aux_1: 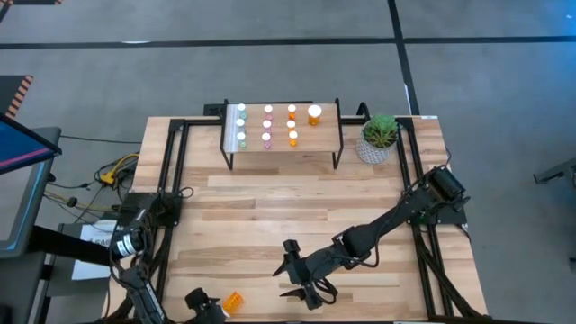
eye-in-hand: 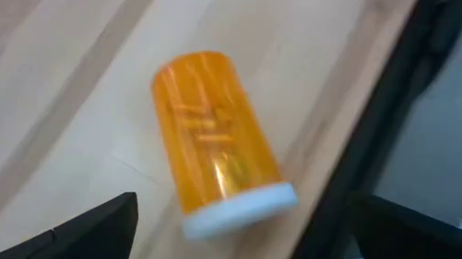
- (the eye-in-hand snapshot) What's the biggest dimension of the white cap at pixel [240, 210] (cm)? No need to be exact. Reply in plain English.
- In the real world, the longest dimension of the white cap at pixel [240, 210] is about 4 cm.
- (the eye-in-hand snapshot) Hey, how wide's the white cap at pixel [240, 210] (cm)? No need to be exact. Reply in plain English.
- A gripper closing on the white cap at pixel [240, 210] needs an opening of about 1 cm.
